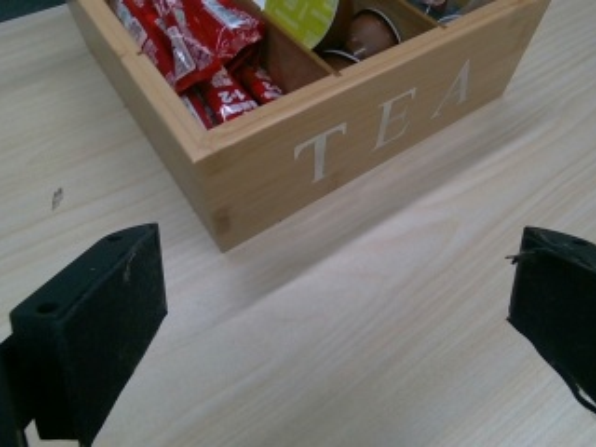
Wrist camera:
Q1. Which one is deeper in the image, pixel (60, 326) or pixel (200, 336)?
A1. pixel (200, 336)

Q2. Given pixel (349, 308) and pixel (54, 183), return the one closer to the camera.
A2. pixel (349, 308)

Q3. depth from camera for pixel (587, 157)
I need it in inches. Just the number.
A3. 10.2

Q4. dist pixel (587, 157) to pixel (200, 336)? I need it in inches. Just the number.
A4. 10.3

